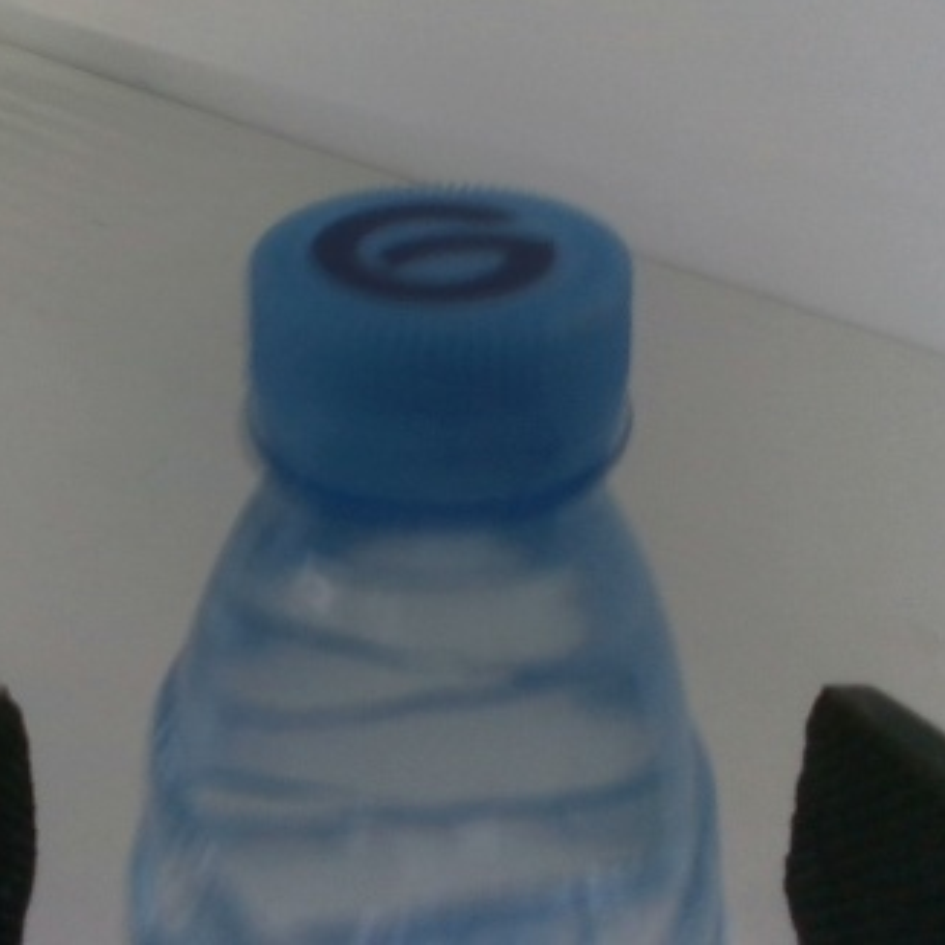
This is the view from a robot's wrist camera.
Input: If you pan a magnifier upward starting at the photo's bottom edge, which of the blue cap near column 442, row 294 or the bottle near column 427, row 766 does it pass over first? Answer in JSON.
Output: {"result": "the bottle"}
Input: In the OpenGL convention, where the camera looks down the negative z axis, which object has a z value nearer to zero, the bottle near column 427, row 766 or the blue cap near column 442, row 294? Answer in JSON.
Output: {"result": "the bottle"}
